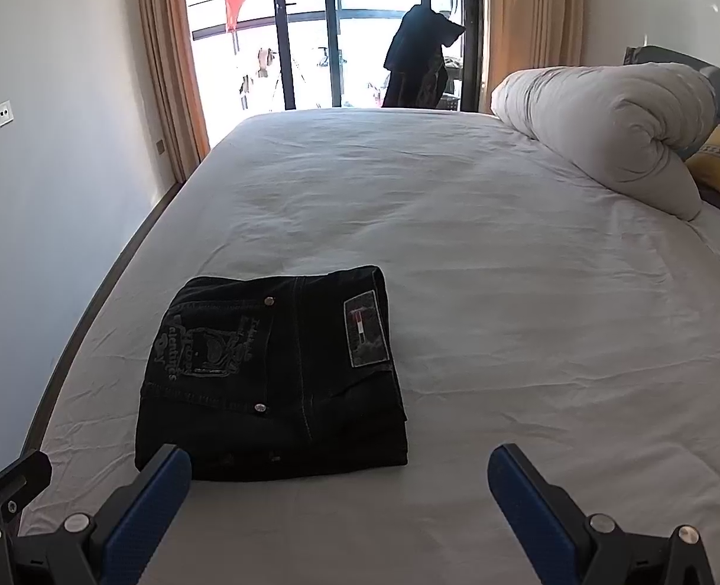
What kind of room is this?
A bedroom
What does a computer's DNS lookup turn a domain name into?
An IP address
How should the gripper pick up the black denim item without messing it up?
Grip all the layers together at an edge and lift slowly, keeping it level.
depth check: the spot at pixel 313,438 vs the spot at pixel 88,223, which is farther
Use a full sentence.
Of the spot at pixel 313,438 and the spot at pixel 88,223, the one with the larger depth is the spot at pixel 88,223.
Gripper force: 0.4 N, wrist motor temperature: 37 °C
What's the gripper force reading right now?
0.4 N
The rolled duvet at 616,126 or the spot at pixel 457,584: which one is farther away from the camera? Use a full sentence.
Comparing how far the rolled duvet at 616,126 and the spot at pixel 457,584 are from the camera, the farther is the rolled duvet at 616,126.
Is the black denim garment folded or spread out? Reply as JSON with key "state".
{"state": "folded"}
Tell me how far into the scene the spot at pixel 512,307 sits, measured from the camera. Use a full sentence.
The picture puts the spot at pixel 512,307 at a depth of 44.7cm.
